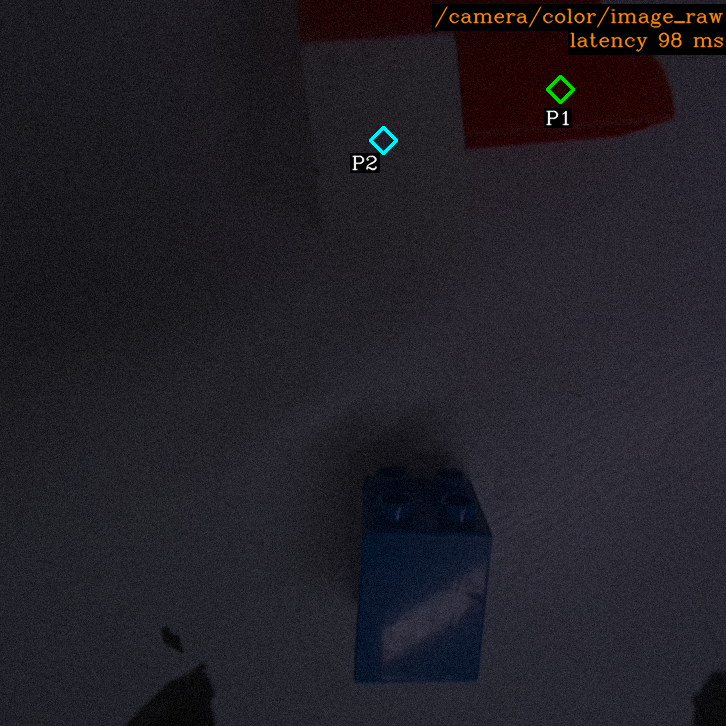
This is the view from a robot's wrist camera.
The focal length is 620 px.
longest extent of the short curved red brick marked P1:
1.8 inches
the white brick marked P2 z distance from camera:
5.2 inches
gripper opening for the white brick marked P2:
1.3 inches
